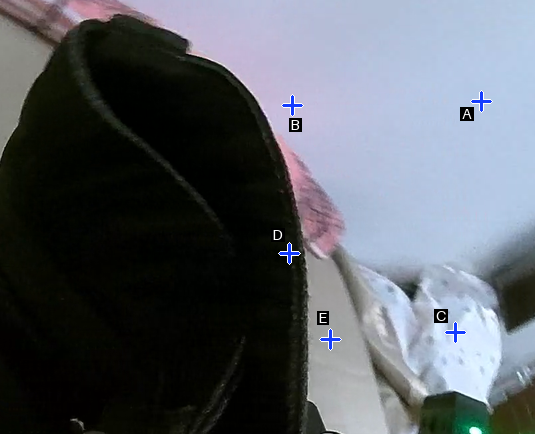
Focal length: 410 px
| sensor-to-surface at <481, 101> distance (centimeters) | 83 |
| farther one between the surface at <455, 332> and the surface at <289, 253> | surface at <455, 332> |
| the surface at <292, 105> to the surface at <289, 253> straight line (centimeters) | 73 |
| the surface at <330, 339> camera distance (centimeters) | 68 |
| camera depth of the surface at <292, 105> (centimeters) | 77 |
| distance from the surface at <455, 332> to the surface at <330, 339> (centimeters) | 79 |
